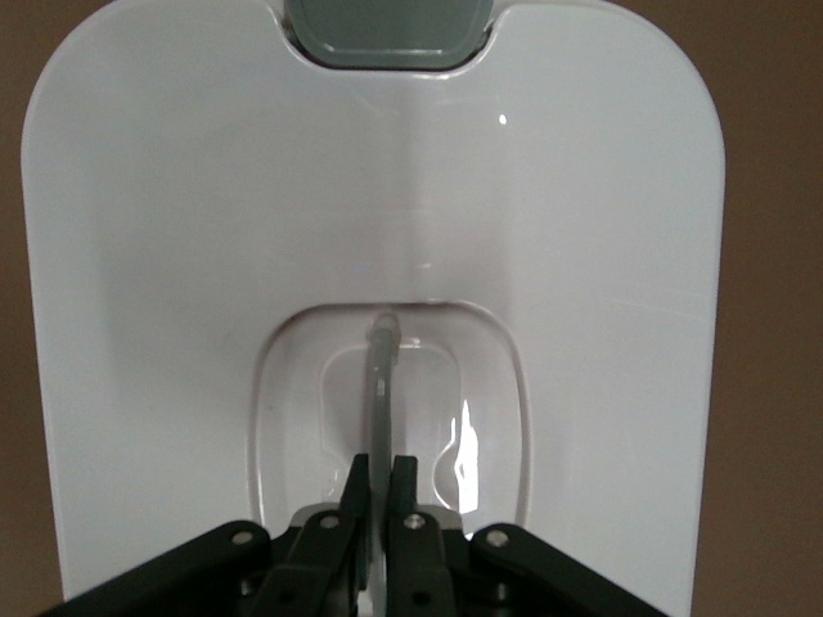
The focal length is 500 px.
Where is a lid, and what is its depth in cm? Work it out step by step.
Pixel: (193, 257)
Edge pixels: (32, 289), (717, 311)
Size in pixels = √((717 - 32)² + (311 - 289)²) = 685 px
Real size ≈ 25.1 cm
Depth = focal length × real size / size in pixels = 500 × 25.1 / 685 = 18.3 cm
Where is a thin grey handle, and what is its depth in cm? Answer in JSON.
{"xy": [381, 373], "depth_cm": 18.3}
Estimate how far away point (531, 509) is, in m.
0.201
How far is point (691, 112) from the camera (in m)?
0.175
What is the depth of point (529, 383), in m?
0.197
